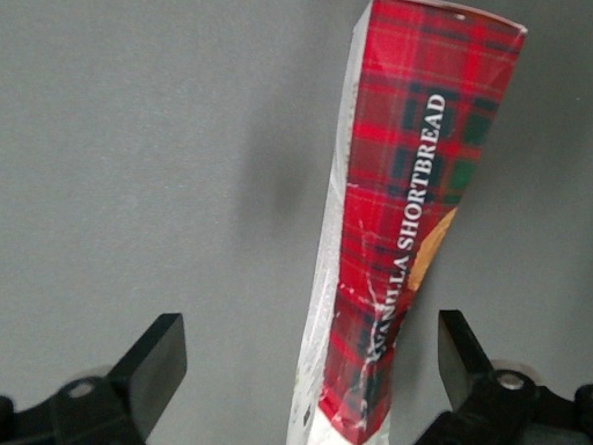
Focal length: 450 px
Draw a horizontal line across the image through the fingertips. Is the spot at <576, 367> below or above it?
Below
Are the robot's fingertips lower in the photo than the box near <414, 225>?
Yes
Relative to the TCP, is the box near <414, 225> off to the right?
Yes
